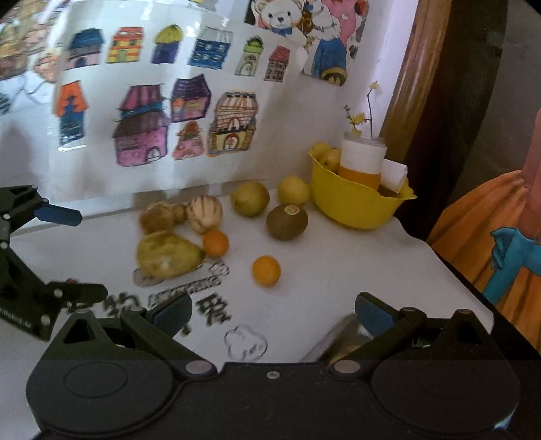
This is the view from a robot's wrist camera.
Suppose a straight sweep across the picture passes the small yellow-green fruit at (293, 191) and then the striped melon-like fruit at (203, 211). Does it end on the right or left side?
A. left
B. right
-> A
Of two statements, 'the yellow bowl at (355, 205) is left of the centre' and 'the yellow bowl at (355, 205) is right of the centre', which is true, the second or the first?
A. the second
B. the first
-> A
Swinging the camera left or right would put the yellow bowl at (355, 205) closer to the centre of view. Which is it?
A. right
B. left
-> A
